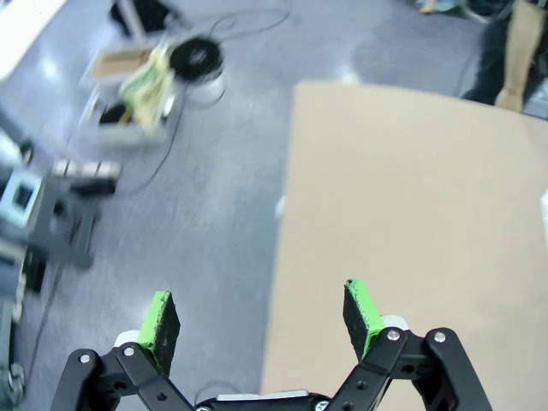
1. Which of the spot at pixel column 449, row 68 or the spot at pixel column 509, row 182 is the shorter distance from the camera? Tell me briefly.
I'd say the spot at pixel column 509, row 182.
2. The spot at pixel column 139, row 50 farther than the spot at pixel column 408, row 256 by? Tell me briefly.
It's 1.22 metres farther away.
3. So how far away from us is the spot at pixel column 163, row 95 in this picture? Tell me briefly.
It's about 1.51 metres away.
